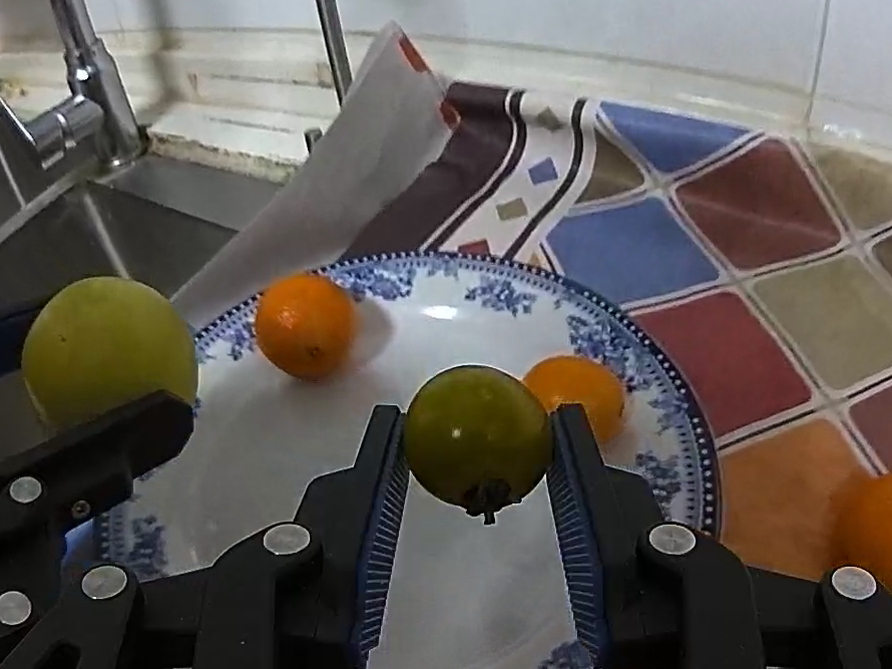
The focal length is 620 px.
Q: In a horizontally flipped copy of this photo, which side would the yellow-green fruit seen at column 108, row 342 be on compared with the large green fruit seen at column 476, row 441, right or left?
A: right
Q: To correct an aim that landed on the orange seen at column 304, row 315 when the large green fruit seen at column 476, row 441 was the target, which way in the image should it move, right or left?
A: right
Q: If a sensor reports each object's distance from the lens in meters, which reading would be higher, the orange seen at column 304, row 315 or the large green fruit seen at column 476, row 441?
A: the orange
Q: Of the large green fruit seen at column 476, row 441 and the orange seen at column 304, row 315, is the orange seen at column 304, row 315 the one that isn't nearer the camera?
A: yes
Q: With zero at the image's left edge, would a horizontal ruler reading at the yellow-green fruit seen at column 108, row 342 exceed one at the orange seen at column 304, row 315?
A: no
